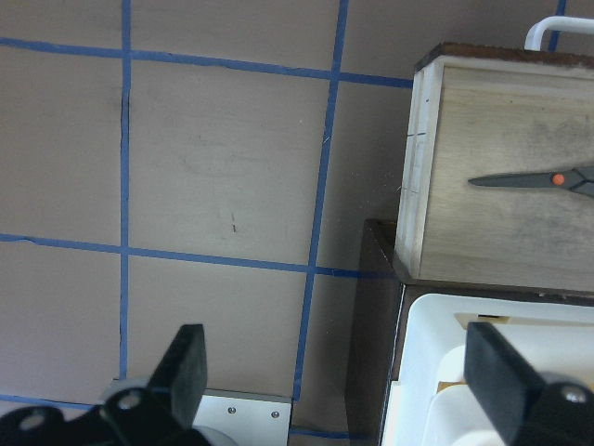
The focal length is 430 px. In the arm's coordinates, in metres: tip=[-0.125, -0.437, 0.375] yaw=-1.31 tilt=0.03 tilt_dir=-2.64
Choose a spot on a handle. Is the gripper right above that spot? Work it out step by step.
Handle: at (580, 25)
Where the gripper would land: (318, 179)
Offset right in the picture ≈ 0.211 m
Offset up in the picture ≈ 0.142 m
Picture right, in the arm's axes = (cos(yaw), sin(yaw)) = (cos(-1.31), sin(-1.31)) = (0.258, -0.966)
Picture up, in the arm's axes = (-sin(yaw), cos(yaw)) = (0.966, 0.258)
Move = offset right * picture right + offset up * picture up = 0.211 * (0.258, -0.966) + 0.142 * (0.966, 0.258) = (0.192, -0.167) m
New position = tip + move = (-0.125, -0.437) + (0.192, -0.167) = (0.067, -0.604) m
Length of the move = sqrt(0.192^2 + (-0.167)^2) = 0.254 m
Lined up (within 0.02 m)? 0.254 >= 0.02, so no
